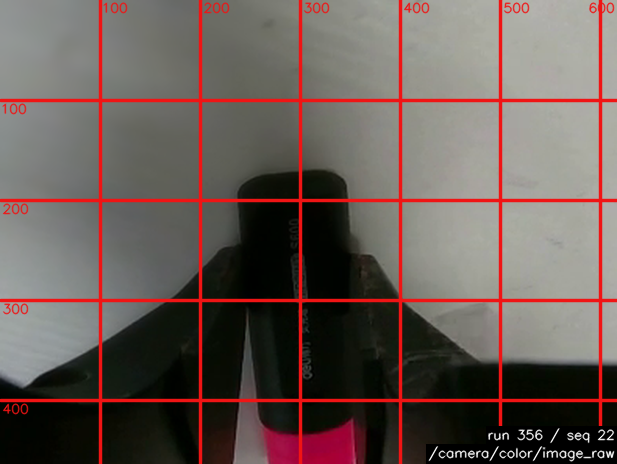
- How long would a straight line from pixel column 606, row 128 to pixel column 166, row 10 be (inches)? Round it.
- About 4 in apart.
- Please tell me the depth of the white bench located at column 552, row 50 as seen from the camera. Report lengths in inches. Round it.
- Maybe 5 in.
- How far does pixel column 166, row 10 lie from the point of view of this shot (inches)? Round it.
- That's 5 in.
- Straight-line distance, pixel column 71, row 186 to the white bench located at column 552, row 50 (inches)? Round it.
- Looks like 4 in.
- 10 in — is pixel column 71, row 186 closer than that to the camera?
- yes
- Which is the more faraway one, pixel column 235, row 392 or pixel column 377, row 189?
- Pixel column 377, row 189, by depth.
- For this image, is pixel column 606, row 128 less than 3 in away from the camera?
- no
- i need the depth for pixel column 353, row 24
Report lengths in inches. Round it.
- It's roughly 5 in from the lens.
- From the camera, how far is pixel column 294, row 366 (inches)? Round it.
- That's 6 in.
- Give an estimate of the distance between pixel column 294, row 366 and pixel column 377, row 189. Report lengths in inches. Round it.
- Just about 2 in.
